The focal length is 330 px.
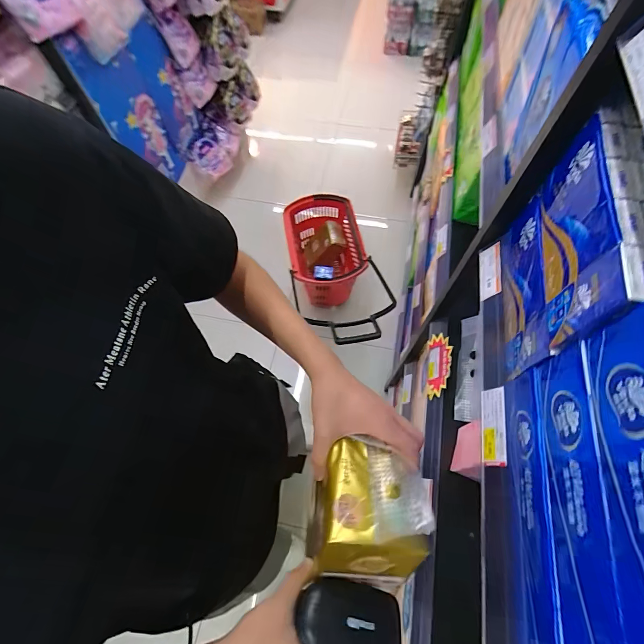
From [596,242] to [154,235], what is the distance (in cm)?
49.6

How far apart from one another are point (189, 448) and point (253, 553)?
0.17 metres

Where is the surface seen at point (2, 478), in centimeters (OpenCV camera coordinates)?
(-38.3, 18.8, 39.6)

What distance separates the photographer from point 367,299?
1445mm

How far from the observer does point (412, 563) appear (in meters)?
0.32

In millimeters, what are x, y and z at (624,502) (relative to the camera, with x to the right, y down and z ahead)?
(207, 124, 226)

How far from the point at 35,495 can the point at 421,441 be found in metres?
0.47

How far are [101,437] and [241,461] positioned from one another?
0.639 ft

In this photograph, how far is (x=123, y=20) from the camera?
1.08 m

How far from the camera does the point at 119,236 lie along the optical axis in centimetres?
45.2

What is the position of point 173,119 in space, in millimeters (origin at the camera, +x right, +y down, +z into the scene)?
(-627, -855, 1398)

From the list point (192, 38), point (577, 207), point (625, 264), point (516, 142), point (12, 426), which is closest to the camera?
point (625, 264)

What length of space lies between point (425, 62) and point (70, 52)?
141.6 centimetres

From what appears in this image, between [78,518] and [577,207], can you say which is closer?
[577,207]

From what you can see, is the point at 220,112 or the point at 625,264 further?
the point at 220,112

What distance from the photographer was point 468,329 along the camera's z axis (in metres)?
0.77

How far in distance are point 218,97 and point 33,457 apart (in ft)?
5.96

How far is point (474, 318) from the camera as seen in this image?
0.77 metres

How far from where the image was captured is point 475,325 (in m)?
0.76

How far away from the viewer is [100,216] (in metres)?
0.44

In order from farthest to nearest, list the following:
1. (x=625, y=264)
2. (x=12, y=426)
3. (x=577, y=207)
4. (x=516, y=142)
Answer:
(x=516, y=142), (x=12, y=426), (x=577, y=207), (x=625, y=264)

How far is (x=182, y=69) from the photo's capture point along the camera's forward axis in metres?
1.42

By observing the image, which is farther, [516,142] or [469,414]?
[469,414]
